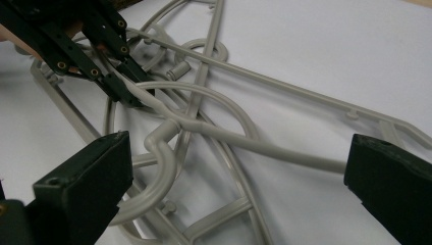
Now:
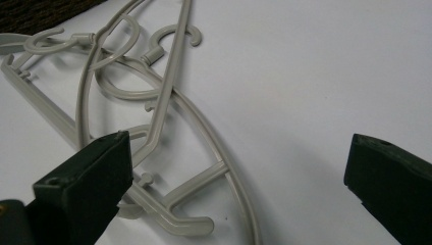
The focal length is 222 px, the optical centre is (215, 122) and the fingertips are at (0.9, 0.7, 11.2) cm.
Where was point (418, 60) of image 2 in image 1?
out of view
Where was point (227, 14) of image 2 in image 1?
[255, 32]
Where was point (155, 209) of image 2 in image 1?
[178, 241]
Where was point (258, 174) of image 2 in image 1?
[281, 213]
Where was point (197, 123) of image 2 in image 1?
[222, 151]
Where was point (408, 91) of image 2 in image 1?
out of view
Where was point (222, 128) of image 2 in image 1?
[247, 159]
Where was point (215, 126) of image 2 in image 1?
[240, 156]
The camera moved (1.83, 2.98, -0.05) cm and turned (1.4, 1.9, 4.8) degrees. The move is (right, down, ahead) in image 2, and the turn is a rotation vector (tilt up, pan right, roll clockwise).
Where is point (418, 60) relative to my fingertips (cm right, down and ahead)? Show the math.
Match in image 1: out of view, so can't triangulate
Depth ≈ 21.1 cm
Right of the camera = (x − centre x) × depth ÷ focal length = (418 − 215) × 21.1 ÷ 222 = 19.3 cm
Down from the camera = (y − centre y) × depth ÷ focal length = (60 − 122) × 21.1 ÷ 222 = -5.9 cm
From the fingertips = (right, down, depth) − fingertips = (19.3, -5.9, 21.1) − (0.9, 0.7, 11.2) = (18.4, -6.6, 9.9) cm
Between the fingers? no
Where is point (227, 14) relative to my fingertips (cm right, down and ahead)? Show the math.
Match in image 1: (255, 32)
Lens distortion: small
With the camera's turn undone = (255, 32) rotated by (-1.4, -1.9, -4.8) degrees = (240, 36)
Shift in y = 36 − 14 = 22 px
Pixels from centre = 36 − 122 = -86 px
Depth = (focal length × move down − pixels from centre × move ahead) ÷ shift = (222 × 2.98 − (-86) × (-0.05)) ÷ 22 = (661.56 − 4.3) ÷ 22 = 657.26 ÷ 22 = 29.9 cm
Right of the camera = (x − centre x) × depth ÷ focal length = (227 − 215) × 29.9 ÷ 222 = 1.6 cm
Down from the camera = (y − centre y) × depth ÷ focal length = (14 − 122) × 29.9 ÷ 222 = -14.5 cm
From the fingertips = (right, down, depth) − fingertips = (1.6, -14.5, 29.9) − (0.9, 0.7, 11.2) = (0.7, -15.2, 18.7) cm
Between the fingers? no
